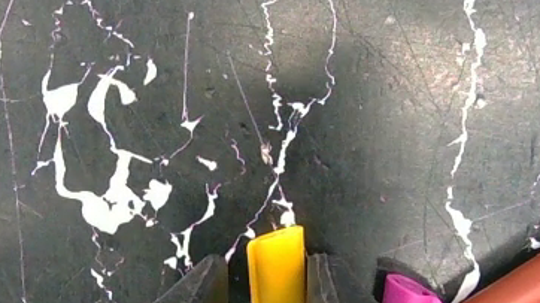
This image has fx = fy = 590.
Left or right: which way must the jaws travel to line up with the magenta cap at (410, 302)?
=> I'm going with right.
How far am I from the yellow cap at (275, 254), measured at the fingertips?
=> I'd put it at 0.6 cm.
